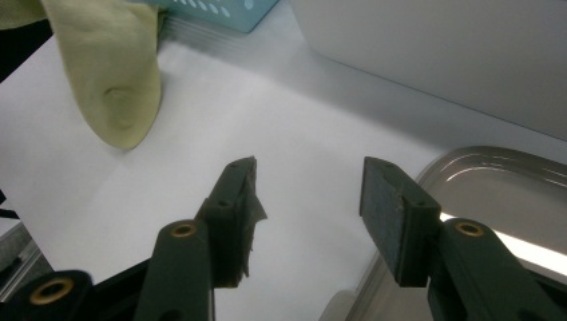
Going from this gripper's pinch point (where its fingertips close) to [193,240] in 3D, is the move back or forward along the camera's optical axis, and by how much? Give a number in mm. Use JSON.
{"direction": "back", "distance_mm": 50}

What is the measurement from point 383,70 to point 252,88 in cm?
9.3

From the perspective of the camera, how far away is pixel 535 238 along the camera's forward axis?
0.394ft

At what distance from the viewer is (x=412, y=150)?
158mm

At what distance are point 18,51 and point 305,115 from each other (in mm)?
425

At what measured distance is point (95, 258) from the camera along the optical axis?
0.644 ft

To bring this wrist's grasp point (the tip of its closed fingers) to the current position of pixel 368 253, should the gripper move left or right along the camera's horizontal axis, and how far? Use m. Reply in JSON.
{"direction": "right", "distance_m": 0.033}

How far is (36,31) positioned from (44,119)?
191 millimetres

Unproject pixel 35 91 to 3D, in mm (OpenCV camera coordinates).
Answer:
(-272, -76, 317)

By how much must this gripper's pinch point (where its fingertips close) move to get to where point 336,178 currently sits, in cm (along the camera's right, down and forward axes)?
(2.1, 0.4, 5.3)

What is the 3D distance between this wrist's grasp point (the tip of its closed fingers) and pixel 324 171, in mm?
59

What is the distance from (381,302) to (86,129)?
10.82 inches

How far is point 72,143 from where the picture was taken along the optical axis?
25.8 cm

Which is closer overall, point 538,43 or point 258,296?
point 538,43

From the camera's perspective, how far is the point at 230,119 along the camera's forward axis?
0.692 ft

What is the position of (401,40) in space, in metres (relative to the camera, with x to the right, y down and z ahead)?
(0.059, -0.059, 0.143)

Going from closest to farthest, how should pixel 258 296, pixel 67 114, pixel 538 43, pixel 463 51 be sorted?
pixel 538 43
pixel 463 51
pixel 258 296
pixel 67 114

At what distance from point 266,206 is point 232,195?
0.10 metres

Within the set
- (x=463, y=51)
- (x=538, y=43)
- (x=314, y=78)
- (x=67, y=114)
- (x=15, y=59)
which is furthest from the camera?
(x=15, y=59)

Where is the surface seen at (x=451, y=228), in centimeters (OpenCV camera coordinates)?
(4.0, 1.6, 6.8)

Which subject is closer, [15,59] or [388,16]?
[388,16]

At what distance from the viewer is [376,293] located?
0.432 feet

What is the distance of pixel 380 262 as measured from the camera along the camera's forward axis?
137mm

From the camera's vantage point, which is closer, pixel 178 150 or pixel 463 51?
pixel 463 51

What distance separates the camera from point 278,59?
221mm

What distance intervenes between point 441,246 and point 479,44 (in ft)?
0.31

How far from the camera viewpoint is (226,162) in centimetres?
19.6
